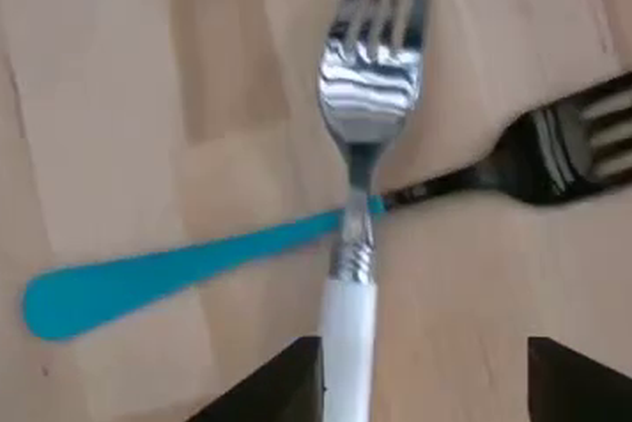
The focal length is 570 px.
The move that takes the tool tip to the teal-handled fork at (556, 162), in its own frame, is 32 millimetres to the right, 30 millimetres up and 40 millimetres forward.
